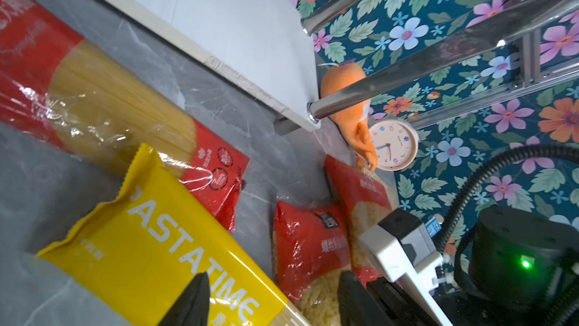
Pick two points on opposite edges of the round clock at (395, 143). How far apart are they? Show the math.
Physical span ≈ 12.2 cm
Edge pixels: (390, 118), (401, 169)
Span in pixels = √((401 − 390)² + (169 − 118)²) = 52 px
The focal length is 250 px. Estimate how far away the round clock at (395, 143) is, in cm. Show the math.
Depth = focal length × physical span / span in pixels = 250 × 12.2 / 52 = 58.7 cm
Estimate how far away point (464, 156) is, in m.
0.761
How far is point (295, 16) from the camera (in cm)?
41.0
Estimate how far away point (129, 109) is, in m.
0.198
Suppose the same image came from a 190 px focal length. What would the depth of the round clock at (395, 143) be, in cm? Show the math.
Depth = focal length × physical span / span in pixels = 190 × 12.2 / 52 = 44.6 cm
